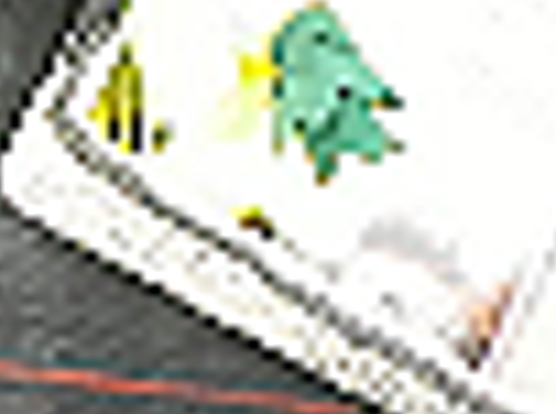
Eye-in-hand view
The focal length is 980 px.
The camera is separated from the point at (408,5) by 22.5 inches.
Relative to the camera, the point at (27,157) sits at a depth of 22.4 inches.
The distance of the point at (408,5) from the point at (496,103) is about 6.0 inches.
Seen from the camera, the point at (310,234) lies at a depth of 22.9 inches.
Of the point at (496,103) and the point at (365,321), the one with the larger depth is the point at (496,103).
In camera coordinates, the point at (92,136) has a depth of 19.5 inches.
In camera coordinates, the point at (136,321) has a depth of 26.4 inches.
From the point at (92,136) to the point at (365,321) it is 7.2 inches.
